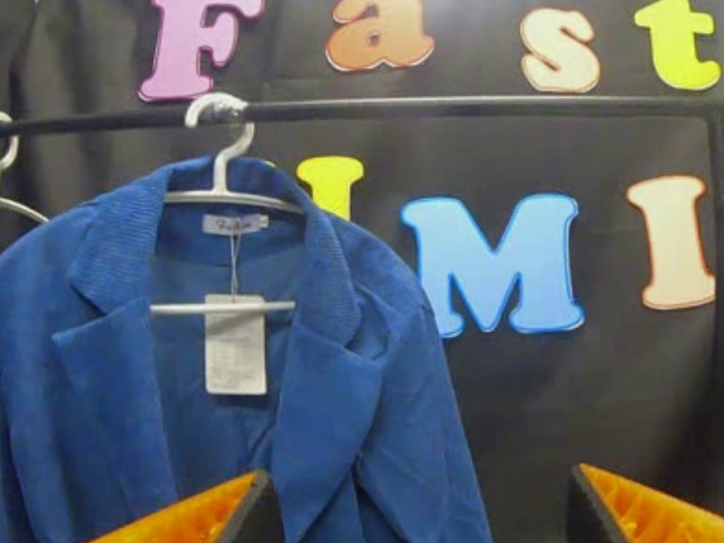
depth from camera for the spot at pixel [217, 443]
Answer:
around 46.7 cm
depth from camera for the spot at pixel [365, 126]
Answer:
around 114.1 cm
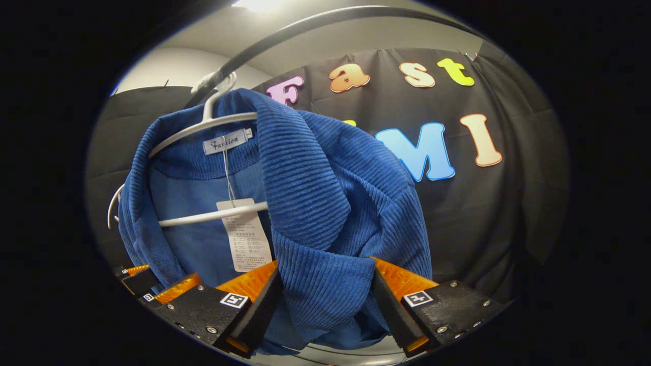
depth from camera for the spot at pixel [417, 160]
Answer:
around 62.9 cm
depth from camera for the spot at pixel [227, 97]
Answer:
around 11.6 cm
